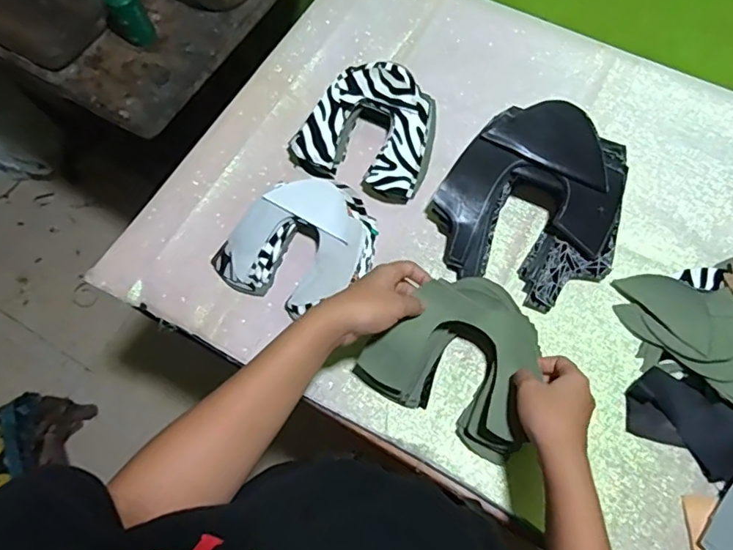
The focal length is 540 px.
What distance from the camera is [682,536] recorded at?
504 millimetres

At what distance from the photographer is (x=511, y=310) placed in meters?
0.55

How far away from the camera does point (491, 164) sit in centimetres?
58.2

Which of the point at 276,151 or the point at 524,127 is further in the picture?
the point at 276,151

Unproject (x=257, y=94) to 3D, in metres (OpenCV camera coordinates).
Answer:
(-0.144, -0.241, 0.709)

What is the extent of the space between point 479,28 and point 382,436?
22.00 inches

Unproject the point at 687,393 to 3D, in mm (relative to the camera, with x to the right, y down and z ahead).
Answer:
(331, 122, 543)

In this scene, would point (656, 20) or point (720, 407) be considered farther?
point (656, 20)

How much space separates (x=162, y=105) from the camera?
743 millimetres

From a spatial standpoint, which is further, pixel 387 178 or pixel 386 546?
pixel 387 178

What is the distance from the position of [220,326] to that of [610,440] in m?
0.43

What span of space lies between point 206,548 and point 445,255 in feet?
1.48

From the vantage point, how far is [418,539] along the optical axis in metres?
0.48

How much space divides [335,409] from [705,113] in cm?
58.4

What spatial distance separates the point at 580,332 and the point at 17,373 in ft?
4.42

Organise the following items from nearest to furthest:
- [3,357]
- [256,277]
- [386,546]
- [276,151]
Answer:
1. [386,546]
2. [256,277]
3. [276,151]
4. [3,357]

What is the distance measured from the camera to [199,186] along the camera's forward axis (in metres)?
0.66

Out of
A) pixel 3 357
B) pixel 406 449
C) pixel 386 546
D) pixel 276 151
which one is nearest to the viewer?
pixel 386 546

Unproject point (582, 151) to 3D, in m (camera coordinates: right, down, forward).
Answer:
(0.227, -0.129, 0.545)

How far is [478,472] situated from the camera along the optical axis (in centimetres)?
54.0

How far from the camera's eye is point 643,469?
53.0 centimetres

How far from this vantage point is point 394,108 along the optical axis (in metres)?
0.64

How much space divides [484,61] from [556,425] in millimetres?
504
